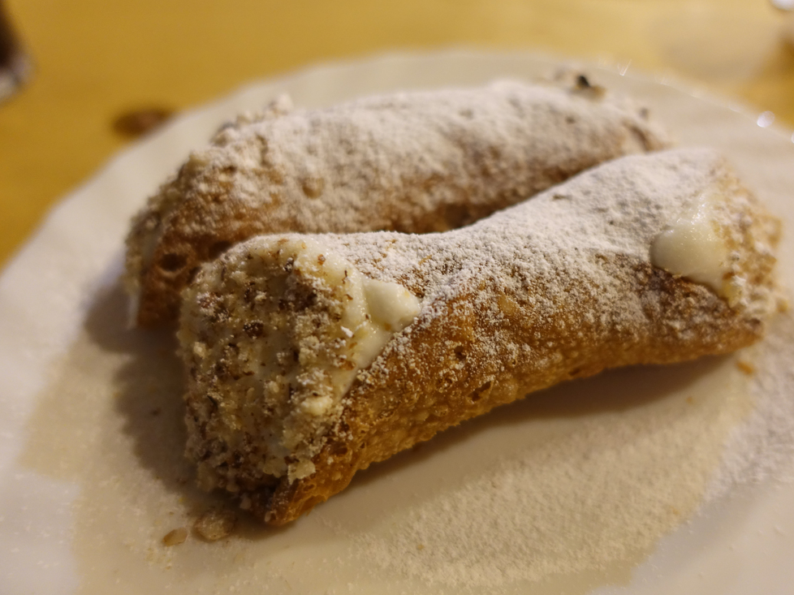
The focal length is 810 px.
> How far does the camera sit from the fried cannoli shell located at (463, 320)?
16.6 centimetres
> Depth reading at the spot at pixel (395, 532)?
17.1 centimetres
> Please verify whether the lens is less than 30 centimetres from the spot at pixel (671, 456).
yes
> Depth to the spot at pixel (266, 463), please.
16.2 centimetres
